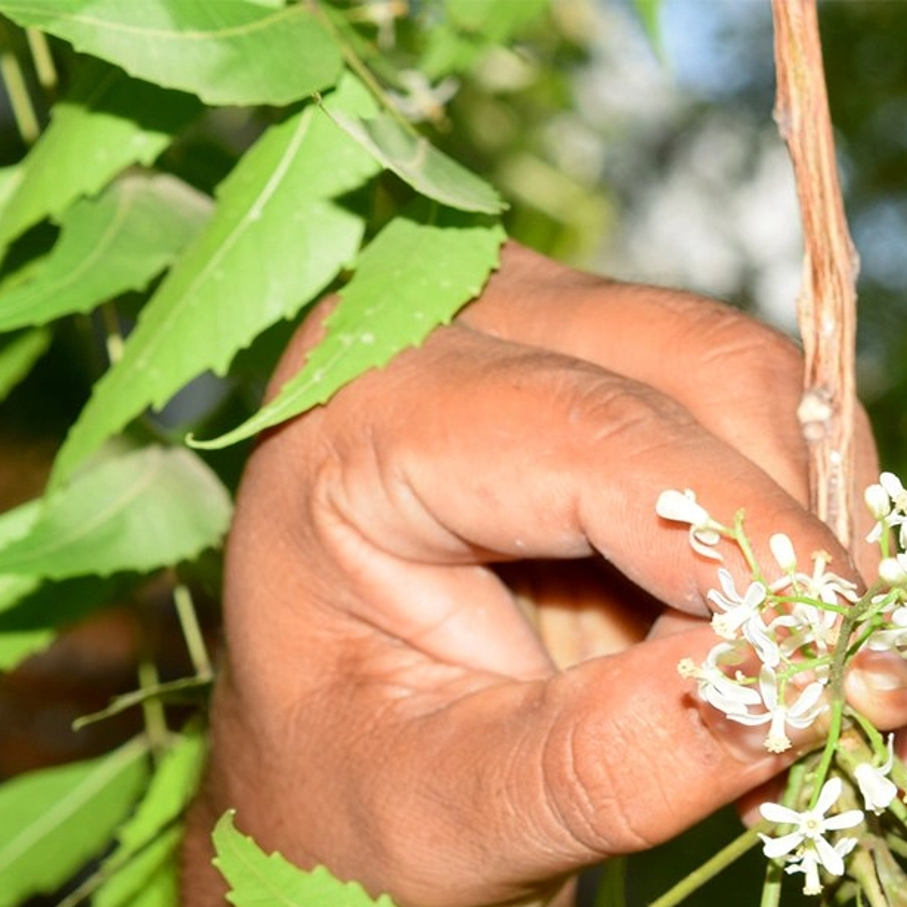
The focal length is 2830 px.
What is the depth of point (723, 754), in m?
0.378
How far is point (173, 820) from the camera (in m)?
0.483
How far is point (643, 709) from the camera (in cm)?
38.1
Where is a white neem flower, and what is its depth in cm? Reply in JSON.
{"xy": [811, 836], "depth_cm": 35.5}
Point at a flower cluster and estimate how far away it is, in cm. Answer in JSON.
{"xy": [825, 637], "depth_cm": 34.9}
